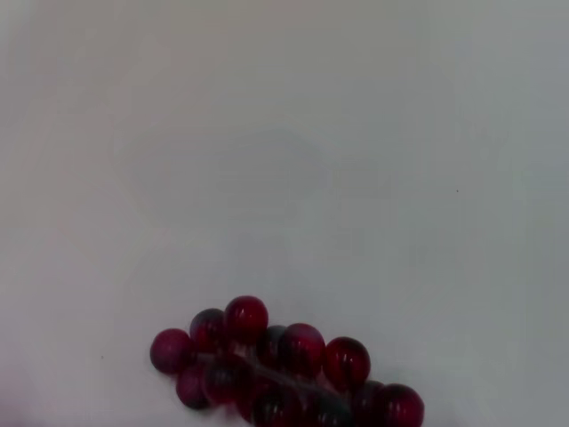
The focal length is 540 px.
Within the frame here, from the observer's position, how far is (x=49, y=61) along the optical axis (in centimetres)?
35.6

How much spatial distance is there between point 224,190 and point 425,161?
0.11m

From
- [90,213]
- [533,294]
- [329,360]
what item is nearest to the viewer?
[329,360]

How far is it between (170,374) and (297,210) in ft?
0.34

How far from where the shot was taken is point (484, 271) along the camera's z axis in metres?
0.26

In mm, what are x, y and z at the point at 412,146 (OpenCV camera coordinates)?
(69, -39, 304)

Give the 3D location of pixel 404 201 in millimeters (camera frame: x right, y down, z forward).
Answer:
(60, -7, 283)

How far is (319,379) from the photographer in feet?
0.74

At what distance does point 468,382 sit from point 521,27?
245mm

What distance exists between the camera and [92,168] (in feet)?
0.99

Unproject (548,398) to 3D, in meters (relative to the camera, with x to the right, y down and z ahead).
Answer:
(0.107, 0.076, 0.226)

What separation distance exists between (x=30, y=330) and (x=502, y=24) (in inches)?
13.15

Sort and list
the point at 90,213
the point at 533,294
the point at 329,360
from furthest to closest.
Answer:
1. the point at 90,213
2. the point at 533,294
3. the point at 329,360

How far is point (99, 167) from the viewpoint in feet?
1.00

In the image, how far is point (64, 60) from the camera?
0.36m

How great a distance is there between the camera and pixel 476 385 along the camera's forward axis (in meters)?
0.23

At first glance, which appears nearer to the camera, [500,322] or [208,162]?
[500,322]

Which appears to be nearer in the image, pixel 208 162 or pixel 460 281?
pixel 460 281

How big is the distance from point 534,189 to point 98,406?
236 mm

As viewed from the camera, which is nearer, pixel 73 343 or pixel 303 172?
pixel 73 343

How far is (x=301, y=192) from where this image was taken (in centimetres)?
28.9

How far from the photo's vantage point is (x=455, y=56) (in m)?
0.34

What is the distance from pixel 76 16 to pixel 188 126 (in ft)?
0.46
